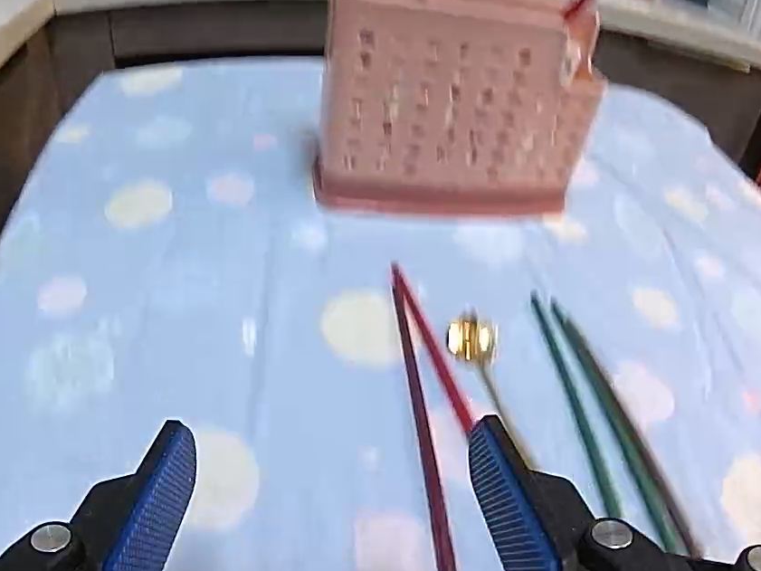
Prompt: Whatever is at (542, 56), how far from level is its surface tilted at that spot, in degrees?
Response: 88

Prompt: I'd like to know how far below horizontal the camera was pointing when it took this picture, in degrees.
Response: 44

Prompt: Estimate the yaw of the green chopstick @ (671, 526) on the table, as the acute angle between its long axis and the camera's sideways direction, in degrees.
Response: 72

